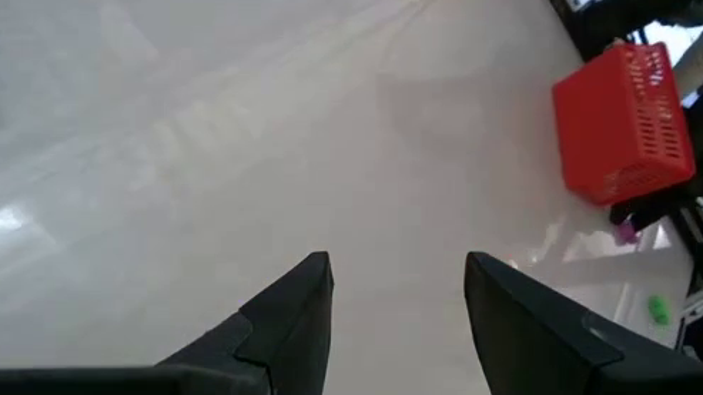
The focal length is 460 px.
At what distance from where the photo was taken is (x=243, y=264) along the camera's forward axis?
0.270 metres

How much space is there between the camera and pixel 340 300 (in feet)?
0.996

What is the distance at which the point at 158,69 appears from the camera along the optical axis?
266 mm

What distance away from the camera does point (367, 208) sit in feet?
1.101

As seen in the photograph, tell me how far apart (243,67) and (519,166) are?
0.992 feet

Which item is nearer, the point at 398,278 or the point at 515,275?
the point at 515,275

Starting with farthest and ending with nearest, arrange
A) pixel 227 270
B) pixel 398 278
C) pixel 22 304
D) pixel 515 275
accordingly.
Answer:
pixel 398 278 > pixel 227 270 > pixel 22 304 > pixel 515 275

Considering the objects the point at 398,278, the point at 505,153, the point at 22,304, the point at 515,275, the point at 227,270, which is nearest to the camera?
the point at 515,275

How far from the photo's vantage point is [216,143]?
27.8cm

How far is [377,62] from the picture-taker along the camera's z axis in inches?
14.88

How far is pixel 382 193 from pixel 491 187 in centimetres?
13.8

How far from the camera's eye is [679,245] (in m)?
0.664

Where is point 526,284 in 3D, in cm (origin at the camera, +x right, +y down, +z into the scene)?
(3.3, 1.6, 8.6)

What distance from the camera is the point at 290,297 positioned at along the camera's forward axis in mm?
82

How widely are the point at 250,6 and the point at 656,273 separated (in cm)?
59.2

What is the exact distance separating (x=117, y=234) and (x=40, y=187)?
0.040m

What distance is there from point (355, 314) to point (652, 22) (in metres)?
0.509

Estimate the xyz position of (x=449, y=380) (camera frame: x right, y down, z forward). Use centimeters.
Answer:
(7.3, 13.6, 34.3)

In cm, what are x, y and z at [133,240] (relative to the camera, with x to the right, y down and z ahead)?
(-11.3, 2.2, 23.9)

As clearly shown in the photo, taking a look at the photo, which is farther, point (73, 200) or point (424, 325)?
point (424, 325)

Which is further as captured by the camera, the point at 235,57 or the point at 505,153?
the point at 505,153

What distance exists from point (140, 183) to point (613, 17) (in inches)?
22.88

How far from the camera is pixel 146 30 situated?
26.6 cm
